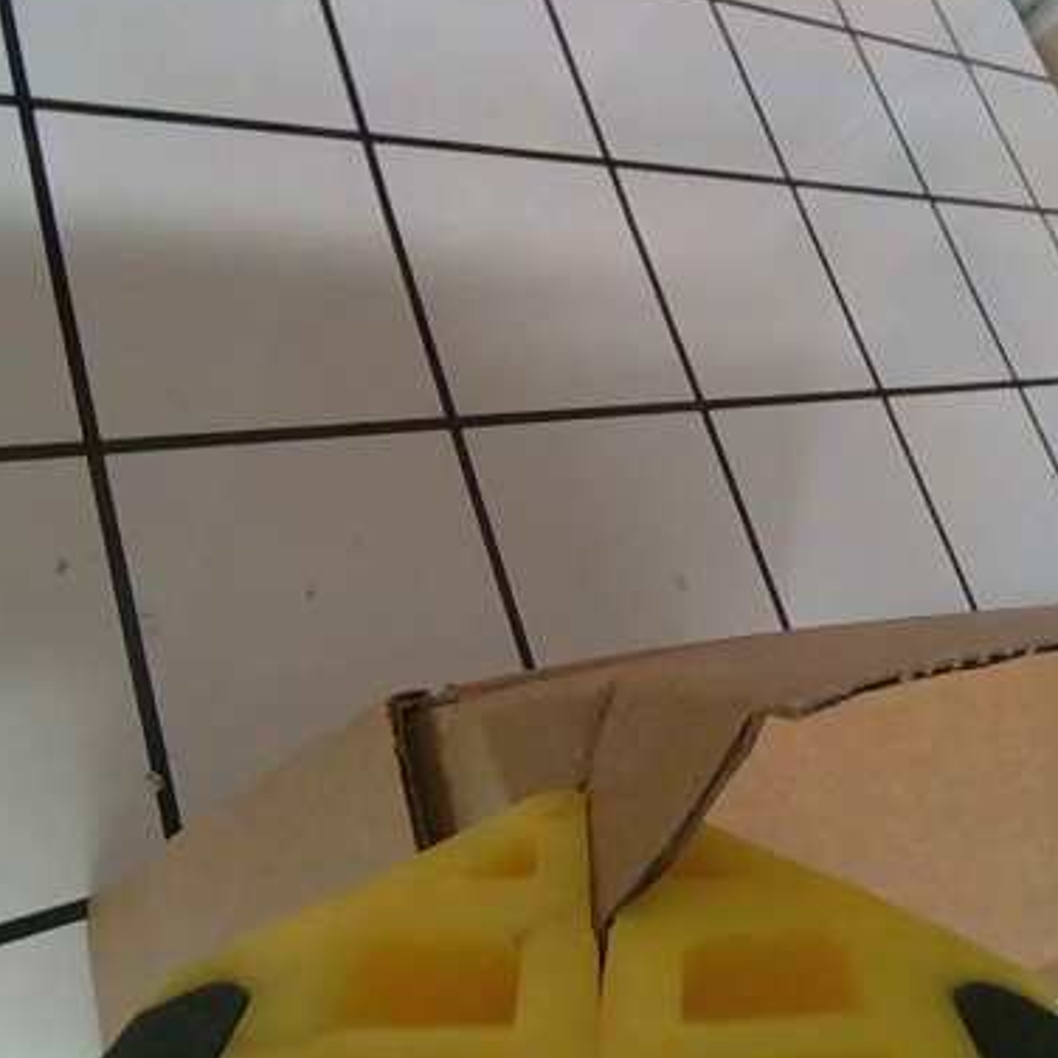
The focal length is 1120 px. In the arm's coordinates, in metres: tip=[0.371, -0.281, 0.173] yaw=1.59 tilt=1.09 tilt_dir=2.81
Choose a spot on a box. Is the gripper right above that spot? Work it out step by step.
Box: at (935, 823)
Where the gripper would land: (100, 998)
Gap right in the picture ≈ 0.078 m
Gap up in the picture ≈ 0.017 m
Picture right, in the arm's axes = (cos(yaw), sin(yaw)) = (cos(1.59), sin(1.59)) = (-0.019, 1.000)
Picture up, in the arm's axes = (-sin(yaw), cos(yaw)) = (-1.000, -0.019)
Move = gap right · picture right + gap up · picture up = 0.078 · (-0.019, 1.000) + 0.017 · (-1.000, -0.019) = (-0.018, 0.078) m
New position = tip + move = (0.371, -0.281) + (-0.018, 0.078) = (0.353, -0.203) m
Distance to move = √((-0.018)² + 0.078²) = 0.080 m
Lined up (within 0.02 m)? 0.080 ≥ 0.02, so no
